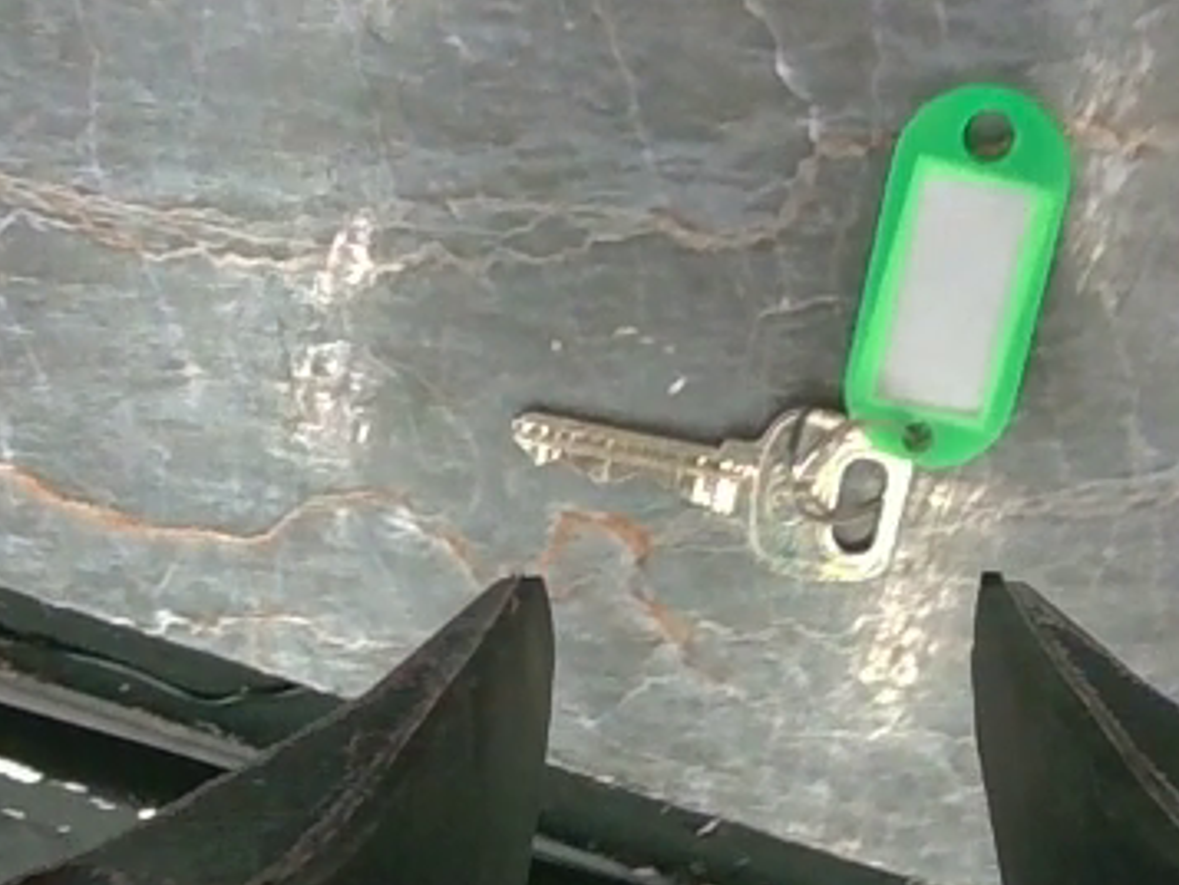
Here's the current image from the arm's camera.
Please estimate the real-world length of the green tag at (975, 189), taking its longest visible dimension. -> Looks like 48 mm.
